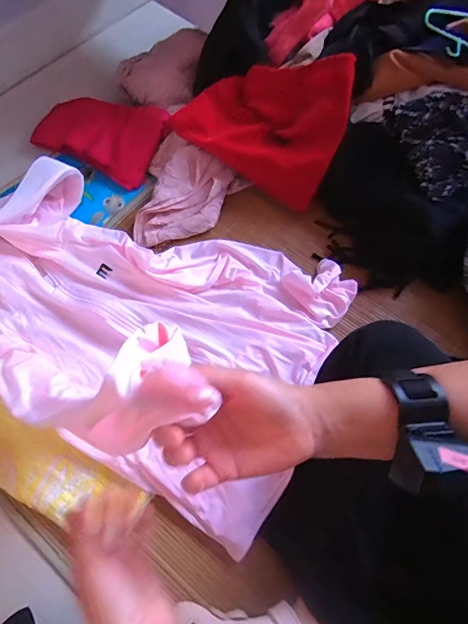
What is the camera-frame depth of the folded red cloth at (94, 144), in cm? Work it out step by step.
Edge pixels: (37, 124), (146, 175)
True size across the line of sight ≈ 22.2 cm
Size in pixels = √((146 − 37)² + (175 − 124)²) = 120 px
Focal length ≈ 390 px
Distance from the camera = focal length × true size ÷ size in pixels = 390 × 22.2 ÷ 120 = 72.2 cm
